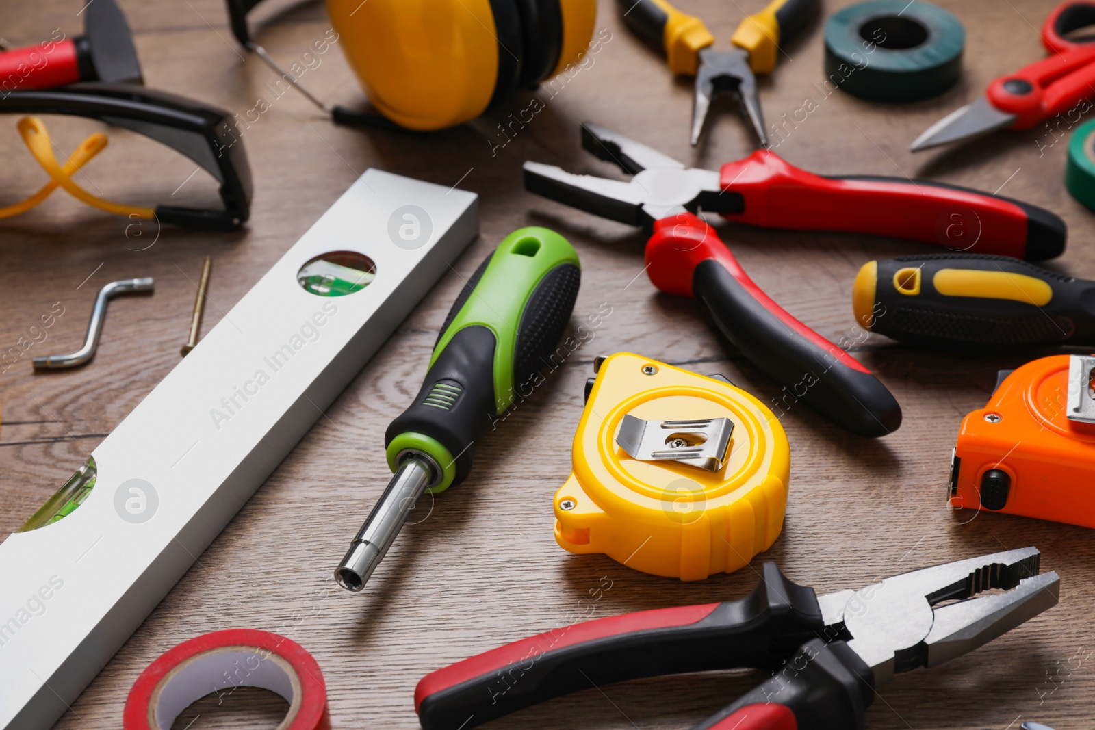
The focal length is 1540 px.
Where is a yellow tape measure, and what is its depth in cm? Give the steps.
Pixel: (673, 473)
Endpoints: (575, 447), (786, 501)
Size in the image = sqrt((786 - 575)**2 + (501 - 447)**2) = 218 px
Physical size ~ 5.9 cm
Depth = focal length * physical size / size in the image = 1540 * 5.9 / 218 = 41.7 cm
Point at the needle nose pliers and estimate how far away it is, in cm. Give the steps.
Pixel: (783, 207)
Endpoints: (525, 185), (1054, 255)
Size in the image = sqrt((1054 - 525)**2 + (255 - 185)**2) = 534 px
Physical size ~ 16.9 cm
Depth = focal length * physical size / size in the image = 1540 * 16.9 / 534 = 48.7 cm
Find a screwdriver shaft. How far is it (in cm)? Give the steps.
Pixel: (383, 523)
Endpoints: (344, 587), (424, 459)
Size in the image = sqrt((424 - 344)**2 + (587 - 459)**2) = 151 px
Physical size ~ 4.1 cm
Depth = focal length * physical size / size in the image = 1540 * 4.1 / 151 = 41.8 cm
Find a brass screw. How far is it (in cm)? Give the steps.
Pixel: (198, 308)
Endpoints: (184, 357), (211, 256)
Size in the image = sqrt((211 - 184)**2 + (357 - 256)**2) = 105 px
Physical size ~ 3.3 cm
Depth = focal length * physical size / size in the image = 1540 * 3.3 / 105 = 48.4 cm
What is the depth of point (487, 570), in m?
0.428
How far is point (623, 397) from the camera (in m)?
0.438
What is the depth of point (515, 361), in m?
0.451
